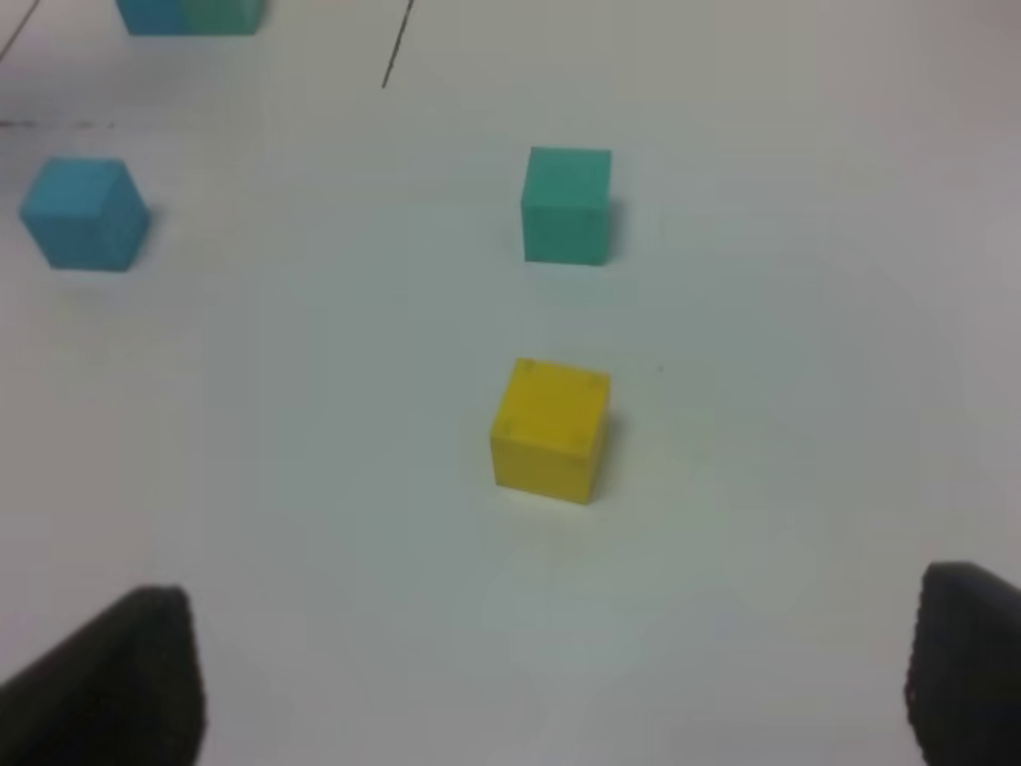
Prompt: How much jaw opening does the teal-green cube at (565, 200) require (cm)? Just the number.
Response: 4

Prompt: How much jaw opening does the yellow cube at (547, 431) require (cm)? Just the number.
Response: 4

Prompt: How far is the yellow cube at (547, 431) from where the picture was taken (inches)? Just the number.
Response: 15

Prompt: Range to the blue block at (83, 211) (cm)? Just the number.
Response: 47

